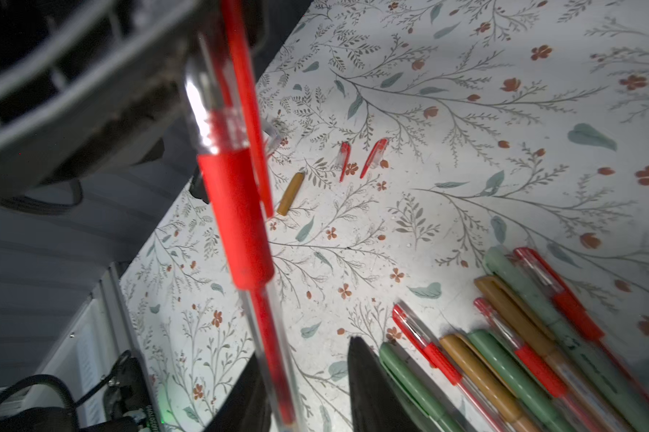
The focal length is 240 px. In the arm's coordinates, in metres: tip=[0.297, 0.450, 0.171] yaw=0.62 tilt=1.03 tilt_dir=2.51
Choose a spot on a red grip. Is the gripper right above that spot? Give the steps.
Red grip: pixel (544, 374)
Spot straight below the gripper: (316, 352)
Gap right in the picture: about 0.095 m
Gap up in the picture: about -0.011 m
Picture right, in the arm's axes = (cos(yaw), sin(yaw)) = (cos(0.62), sin(0.62)) = (0.814, 0.581)
Picture up, in the arm's axes = (-sin(yaw), cos(yaw)) = (-0.581, 0.814)
Move = gap right * picture right + gap up * picture up = 0.095 * (0.814, 0.581) + (-0.011) * (-0.581, 0.814) = (0.084, 0.046) m
New position = tip + move = (0.297, 0.450) + (0.084, 0.046) = (0.381, 0.496) m
Distance to move = sqrt(0.084^2 + 0.046^2) = 0.096 m
Lined up (within 0.02 m)? 0.096 >= 0.02, so no
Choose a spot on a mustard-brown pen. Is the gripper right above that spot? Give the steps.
Mustard-brown pen: pixel (494, 391)
Spot straight below the gripper: (316, 352)
Gap right in the picture: about 0.065 m
Gap up in the picture: about -0.021 m
Picture right, in the arm's axes = (cos(yaw), sin(yaw)) = (cos(0.62), sin(0.62)) = (0.814, 0.581)
Picture up, in the arm's axes = (-sin(yaw), cos(yaw)) = (-0.581, 0.814)
Move = gap right * picture right + gap up * picture up = 0.065 * (0.814, 0.581) + (-0.021) * (-0.581, 0.814) = (0.065, 0.021) m
New position = tip + move = (0.297, 0.450) + (0.065, 0.021) = (0.362, 0.471) m
Distance to move = sqrt(0.065^2 + 0.021^2) = 0.068 m
Lined up (within 0.02 m)? 0.068 >= 0.02, so no
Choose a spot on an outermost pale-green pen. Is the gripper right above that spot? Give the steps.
Outermost pale-green pen: pixel (593, 362)
Spot straight below the gripper: (316, 352)
Gap right in the picture: about 0.122 m
Gap up in the picture: about -0.005 m
Picture right, in the arm's axes = (cos(yaw), sin(yaw)) = (cos(0.62), sin(0.62)) = (0.814, 0.581)
Picture up, in the arm's axes = (-sin(yaw), cos(yaw)) = (-0.581, 0.814)
Move = gap right * picture right + gap up * picture up = 0.122 * (0.814, 0.581) + (-0.005) * (-0.581, 0.814) = (0.102, 0.067) m
New position = tip + move = (0.297, 0.450) + (0.102, 0.067) = (0.399, 0.517) m
Distance to move = sqrt(0.102^2 + 0.067^2) = 0.122 m
Lined up (within 0.02 m)? 0.122 >= 0.02, so no
